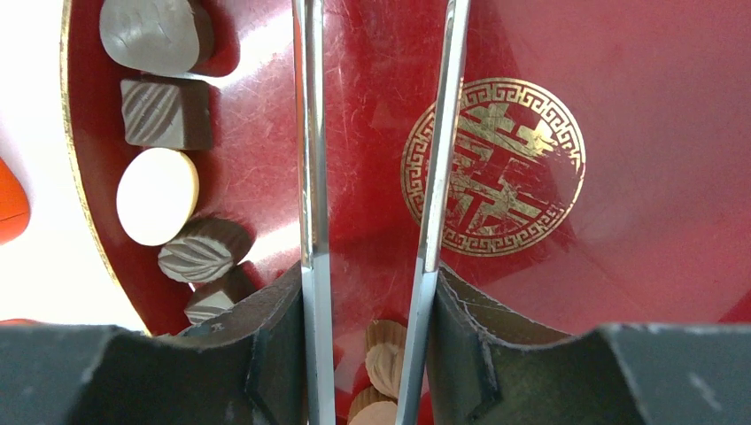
**How far does the camera sit from the round gold emblem at pixel x=517, y=170 in mm? Use a full sentence.**
The z-distance from the camera to the round gold emblem at pixel x=517, y=170 is 146 millimeters.

**The red plate at pixel x=598, y=221 - right of the hand or not?**
yes

**need to line the fingers up with the chocolate at pixel x=155, y=31, which way, left or right? Use a full sentence.**
Relative to the gripper, the chocolate at pixel x=155, y=31 is on the left.

**Left or right: where is the round gold emblem at pixel x=517, y=170 relative to the jaws? Use a full sentence.**
To center on the round gold emblem at pixel x=517, y=170, the arm must translate right.

